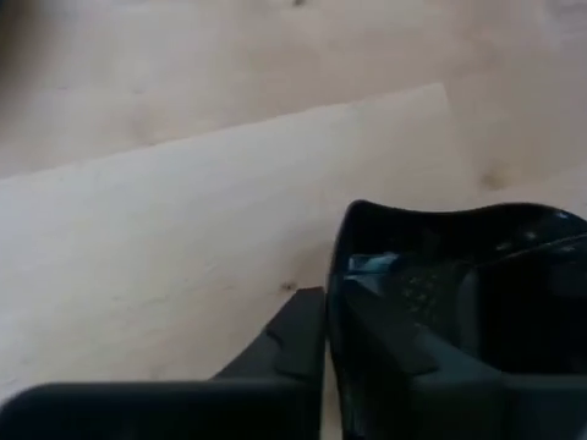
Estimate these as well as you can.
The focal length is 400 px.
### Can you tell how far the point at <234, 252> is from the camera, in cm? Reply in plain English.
Looks like 12.8 centimetres.

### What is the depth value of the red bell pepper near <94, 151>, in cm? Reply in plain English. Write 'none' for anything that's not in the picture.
none

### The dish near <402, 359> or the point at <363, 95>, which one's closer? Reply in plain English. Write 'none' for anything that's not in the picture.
Looks like the dish near <402, 359>.

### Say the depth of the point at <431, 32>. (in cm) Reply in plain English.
Estimated at 16.0 centimetres.

